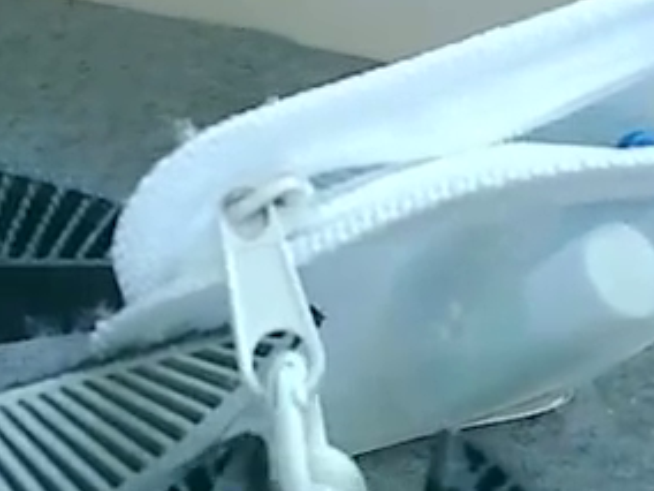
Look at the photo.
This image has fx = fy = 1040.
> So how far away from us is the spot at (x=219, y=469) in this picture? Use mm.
123 mm
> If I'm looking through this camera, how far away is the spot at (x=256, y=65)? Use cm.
52.8 cm
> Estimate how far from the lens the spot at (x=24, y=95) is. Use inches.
19.9 in
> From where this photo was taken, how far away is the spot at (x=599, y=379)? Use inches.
13.4 in
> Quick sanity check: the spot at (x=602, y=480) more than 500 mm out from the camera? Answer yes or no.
no
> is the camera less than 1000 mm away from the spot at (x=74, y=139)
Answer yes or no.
yes
